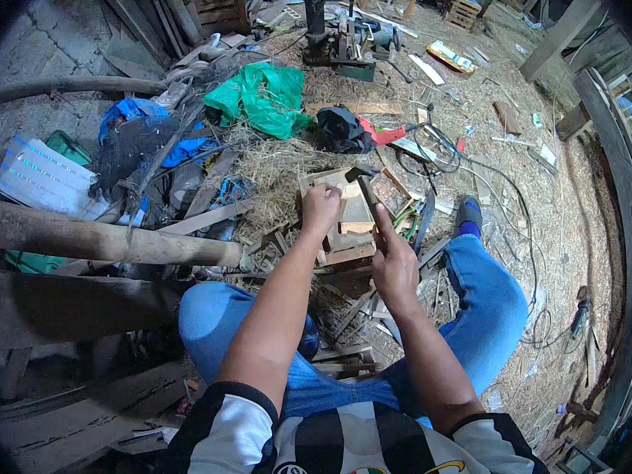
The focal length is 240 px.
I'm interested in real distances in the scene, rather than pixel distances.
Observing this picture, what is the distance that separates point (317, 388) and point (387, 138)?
31.22 inches

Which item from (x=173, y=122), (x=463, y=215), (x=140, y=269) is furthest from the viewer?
(x=463, y=215)

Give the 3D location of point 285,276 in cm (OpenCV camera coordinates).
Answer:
(-4.5, 5.8, 35.4)

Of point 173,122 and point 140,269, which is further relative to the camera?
point 140,269

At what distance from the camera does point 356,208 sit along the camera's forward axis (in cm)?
62.2

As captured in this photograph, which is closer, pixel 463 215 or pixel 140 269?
pixel 140 269

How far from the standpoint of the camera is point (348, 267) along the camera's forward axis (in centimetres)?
80.2

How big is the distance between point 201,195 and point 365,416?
2.512 feet

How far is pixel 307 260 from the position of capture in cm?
39.2

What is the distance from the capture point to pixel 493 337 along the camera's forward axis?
1.071 feet

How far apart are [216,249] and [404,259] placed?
0.536 metres

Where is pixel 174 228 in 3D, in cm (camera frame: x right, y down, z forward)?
(-42.3, -2.8, 64.1)

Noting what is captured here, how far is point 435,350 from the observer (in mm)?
316

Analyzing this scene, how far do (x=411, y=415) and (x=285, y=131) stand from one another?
2.849 feet

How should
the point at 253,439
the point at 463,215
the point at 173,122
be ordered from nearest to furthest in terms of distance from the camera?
the point at 253,439 < the point at 173,122 < the point at 463,215

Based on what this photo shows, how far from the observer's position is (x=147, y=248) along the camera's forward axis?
0.463m

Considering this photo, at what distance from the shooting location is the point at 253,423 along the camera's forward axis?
0.189m

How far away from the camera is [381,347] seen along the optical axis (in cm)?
79.0

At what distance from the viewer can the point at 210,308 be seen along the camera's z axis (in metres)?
0.338

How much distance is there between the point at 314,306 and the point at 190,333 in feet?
1.577

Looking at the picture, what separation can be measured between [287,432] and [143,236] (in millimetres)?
495

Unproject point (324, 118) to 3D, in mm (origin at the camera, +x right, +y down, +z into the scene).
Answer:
(26, -355, 668)

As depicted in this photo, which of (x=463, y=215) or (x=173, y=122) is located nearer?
(x=173, y=122)
